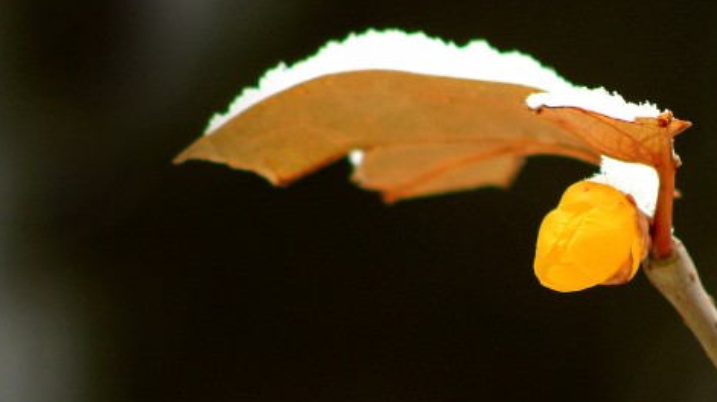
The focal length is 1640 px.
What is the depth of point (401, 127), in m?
0.17
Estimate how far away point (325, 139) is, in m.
0.17
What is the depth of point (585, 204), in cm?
14.8
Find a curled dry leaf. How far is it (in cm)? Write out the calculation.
Position in the image: (427, 119)
Endpoints: (216, 119), (687, 124)
Apparent size = sqrt((687 - 216)^2 + (124 - 119)^2) = 471 px
Real size ≈ 4.7 cm
Distance from the camera = focal length * real size / apparent size = 1640 * 4.7 / 471 = 16.4 cm
